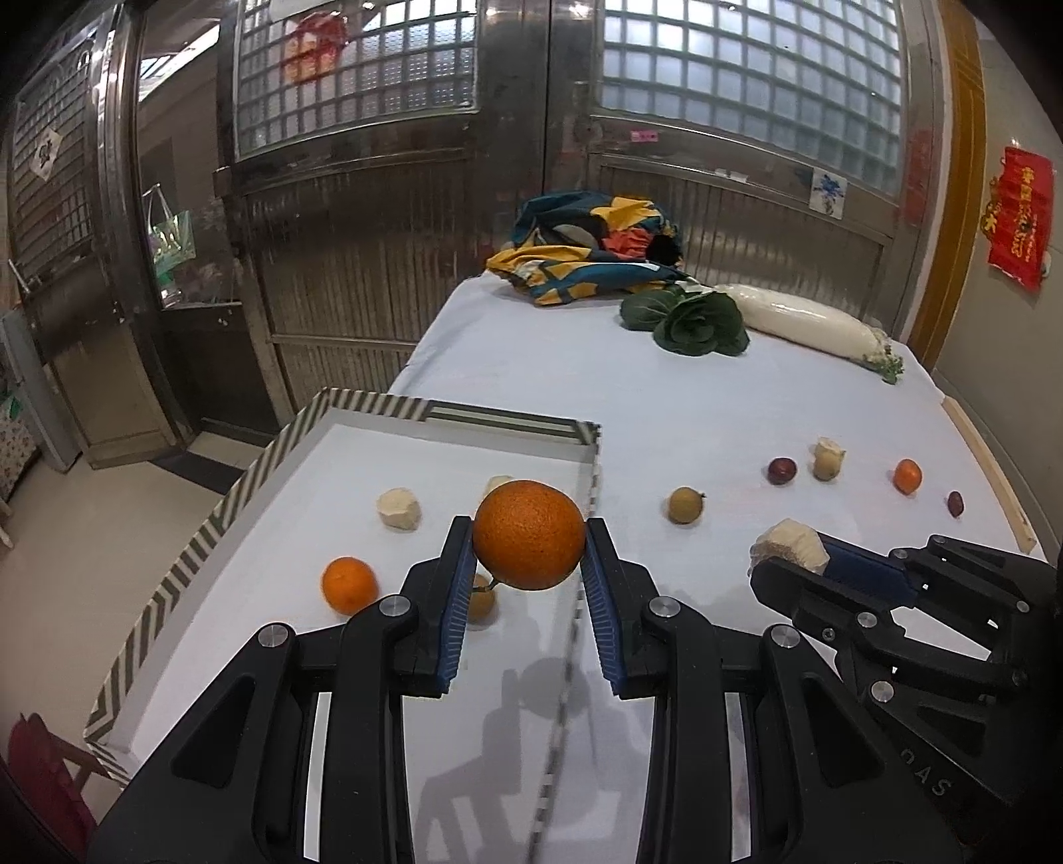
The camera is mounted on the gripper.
Prompt: Before I do anything, I need to know how wide the large orange is. Tell me briefly.
Response: Something like 3.0 cm.

Prompt: Order the small tangerine and the white tablecloth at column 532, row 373 by distance to the camera: which is closest? Answer in a sentence.
Response: The small tangerine is closest.

Prompt: For this image, determine the depth of the pale peeled chunk. Answer in a sentence.
Response: That's 23.8 cm.

Prompt: Let me check the distance from the large orange at column 530, row 534 to the white tablecloth. Tell me briefly.
Response: About 31.3 cm.

